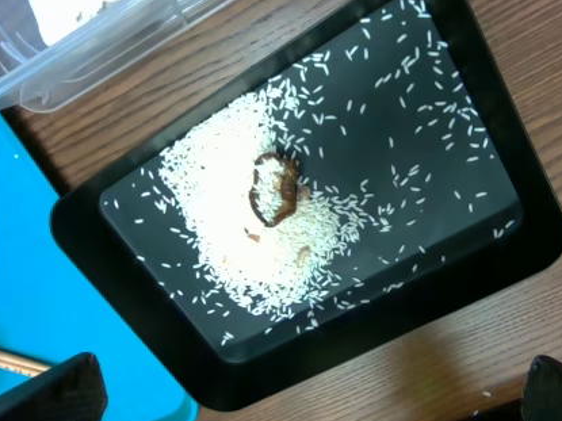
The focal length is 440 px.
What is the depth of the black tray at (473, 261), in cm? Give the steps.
True span: about 19.4 cm
Opposite edges: (241, 77), (367, 350)
Apparent span = sqrt((367 - 241)^2 + (350 - 77)^2) = 301 px
Distance from the camera = focal length * true span / apparent span = 440 * 19.4 / 301 = 28.4 cm
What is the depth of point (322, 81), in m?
0.264
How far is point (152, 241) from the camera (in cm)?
31.1
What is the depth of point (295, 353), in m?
0.324
